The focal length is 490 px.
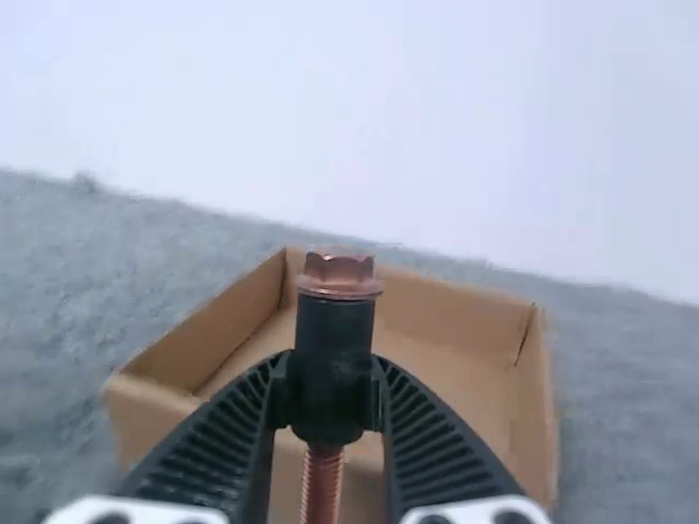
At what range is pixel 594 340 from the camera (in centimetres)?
37.7

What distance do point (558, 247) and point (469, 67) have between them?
7.48 inches

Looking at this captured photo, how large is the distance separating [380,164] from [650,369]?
29.4cm

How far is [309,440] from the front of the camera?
121 mm

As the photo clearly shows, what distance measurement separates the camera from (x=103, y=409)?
23.2 centimetres

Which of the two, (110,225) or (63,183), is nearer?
(110,225)

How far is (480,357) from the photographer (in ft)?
1.045

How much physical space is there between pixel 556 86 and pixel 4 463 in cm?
45.9

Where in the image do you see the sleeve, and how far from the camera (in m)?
(330, 333), 0.116 m

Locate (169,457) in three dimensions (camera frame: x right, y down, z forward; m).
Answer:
(-0.033, 0.034, 0.085)

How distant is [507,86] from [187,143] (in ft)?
1.097

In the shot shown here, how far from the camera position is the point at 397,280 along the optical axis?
32.0cm

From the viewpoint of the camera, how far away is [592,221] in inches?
18.24

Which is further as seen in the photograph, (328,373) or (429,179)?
(429,179)

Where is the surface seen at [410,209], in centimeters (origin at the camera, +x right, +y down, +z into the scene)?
(5.2, -5.5, 50.6)

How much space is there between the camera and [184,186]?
556 mm

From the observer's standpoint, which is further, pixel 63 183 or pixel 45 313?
pixel 63 183

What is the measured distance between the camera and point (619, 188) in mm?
448
